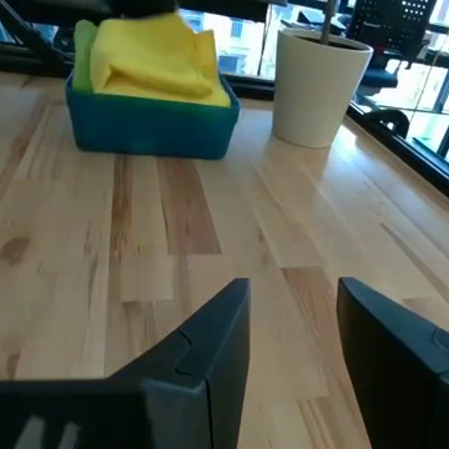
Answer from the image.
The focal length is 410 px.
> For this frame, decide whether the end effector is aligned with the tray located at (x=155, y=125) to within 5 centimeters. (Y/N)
N
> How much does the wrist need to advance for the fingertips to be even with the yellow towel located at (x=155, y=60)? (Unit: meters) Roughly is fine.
around 0.37 meters
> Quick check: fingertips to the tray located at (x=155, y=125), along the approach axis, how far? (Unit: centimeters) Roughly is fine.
around 35 centimeters
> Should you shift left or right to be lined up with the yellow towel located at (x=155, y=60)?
left
